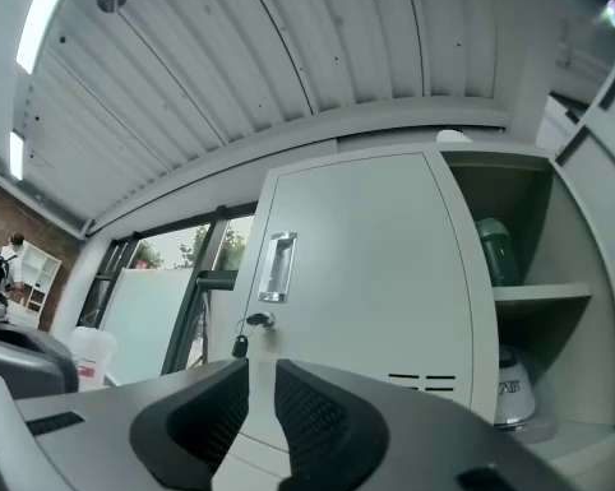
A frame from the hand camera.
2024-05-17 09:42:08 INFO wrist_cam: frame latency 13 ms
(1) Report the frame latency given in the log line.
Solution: 13 ms
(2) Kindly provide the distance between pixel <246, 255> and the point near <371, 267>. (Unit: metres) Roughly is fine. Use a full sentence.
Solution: The real-world distance between pixel <246, 255> and the point near <371, 267> is approximately 0.2 m.
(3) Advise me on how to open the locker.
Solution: Turn the key, then pull the handle gently.
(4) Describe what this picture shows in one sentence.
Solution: A wide-angle view from a gripper facing a pale locker with a closed door, a key in its lock and open shelves to the right, in a room with a ribbed ceiling and windows.
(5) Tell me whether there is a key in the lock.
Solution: Yes, a key is in the lock.
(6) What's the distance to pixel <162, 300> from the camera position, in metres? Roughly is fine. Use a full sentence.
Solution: The z-distance from the camera to pixel <162, 300> is 1.3 m.
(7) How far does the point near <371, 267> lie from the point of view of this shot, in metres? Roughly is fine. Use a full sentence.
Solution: The z-distance from the camera to the point near <371, 267> is 0.2 m.
